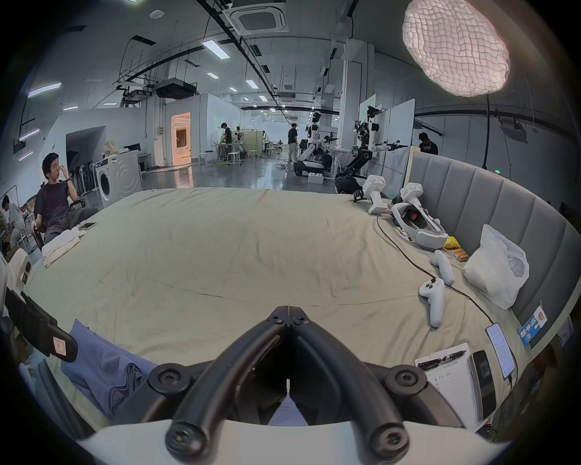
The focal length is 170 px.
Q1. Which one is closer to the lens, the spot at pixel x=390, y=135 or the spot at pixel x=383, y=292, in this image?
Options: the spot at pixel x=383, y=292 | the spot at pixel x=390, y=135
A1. the spot at pixel x=383, y=292

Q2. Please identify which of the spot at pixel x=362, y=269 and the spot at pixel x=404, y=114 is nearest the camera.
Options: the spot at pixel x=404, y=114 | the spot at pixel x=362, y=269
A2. the spot at pixel x=362, y=269

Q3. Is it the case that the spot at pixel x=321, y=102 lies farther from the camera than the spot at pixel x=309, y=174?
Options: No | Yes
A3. Yes

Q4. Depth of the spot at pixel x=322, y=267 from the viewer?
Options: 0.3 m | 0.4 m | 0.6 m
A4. 0.4 m

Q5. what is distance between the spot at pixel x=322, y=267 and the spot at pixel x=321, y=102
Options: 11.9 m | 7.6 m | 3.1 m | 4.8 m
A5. 7.6 m

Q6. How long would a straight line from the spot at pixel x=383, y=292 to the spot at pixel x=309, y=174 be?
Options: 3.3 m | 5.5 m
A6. 3.3 m

